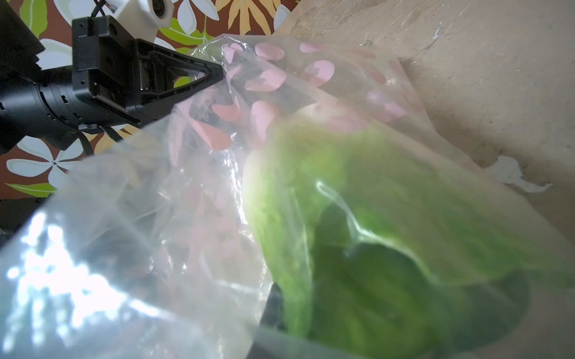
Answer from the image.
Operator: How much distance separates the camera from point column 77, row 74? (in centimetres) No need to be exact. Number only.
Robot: 16
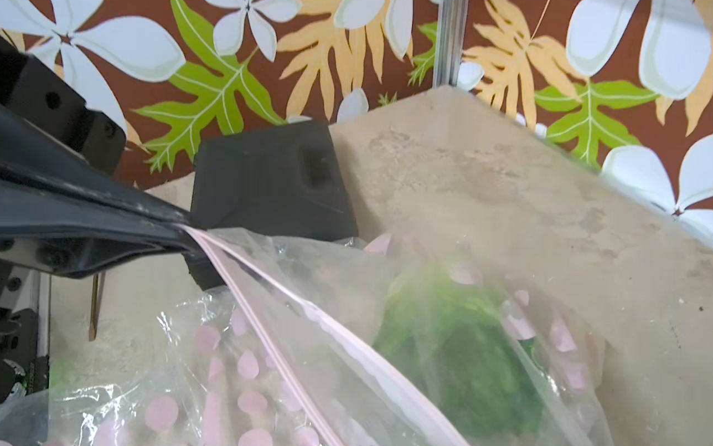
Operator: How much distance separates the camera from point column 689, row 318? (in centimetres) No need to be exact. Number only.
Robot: 37
